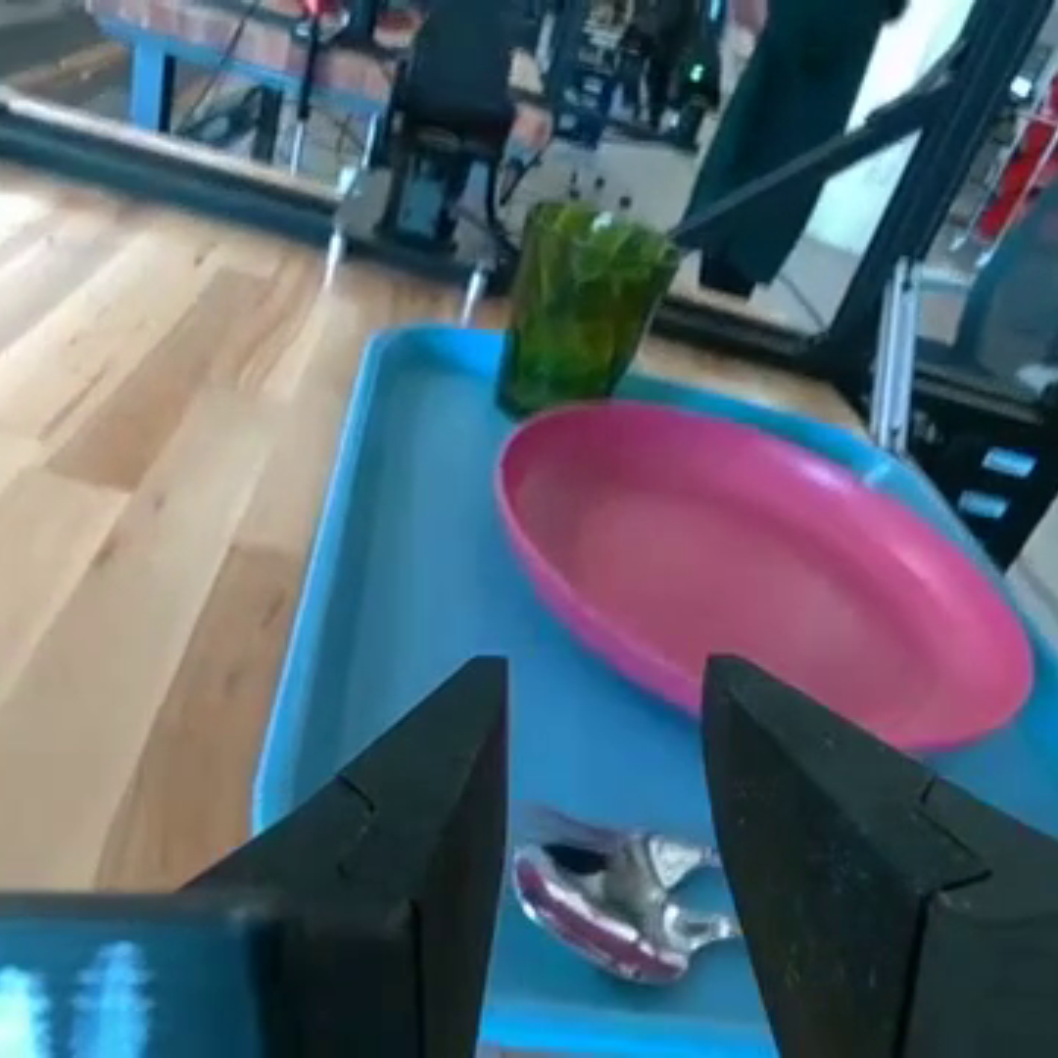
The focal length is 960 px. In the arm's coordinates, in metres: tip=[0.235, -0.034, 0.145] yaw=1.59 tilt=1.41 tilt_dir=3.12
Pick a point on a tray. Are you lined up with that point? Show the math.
Tray: pixel (330, 662)
Going straight down, the gripper lands: below the picture
Error right in the picture: about -0.042 m
Error up in the picture: about 0.175 m
Picture right, in the arm's axes = (cos(yaw), sin(yaw)) = (cos(1.59), sin(1.59)) = (-0.019, 1.000)
Picture up, in the arm's axes = (-sin(yaw), cos(yaw)) = (-1.000, -0.019)
Move = error right * picture right + error up * picture up = -0.042 * (-0.019, 1.000) + 0.175 * (-1.000, -0.019) = (-0.174, -0.045) m
Goal = tip + move = (0.235, -0.034) + (-0.174, -0.045) = (0.061, -0.079) m
Length of the move = sqrt((-0.174)^2 + (-0.045)^2) = 0.180 m
Lined up (within 0.02 m)? 0.180 >= 0.02, so no
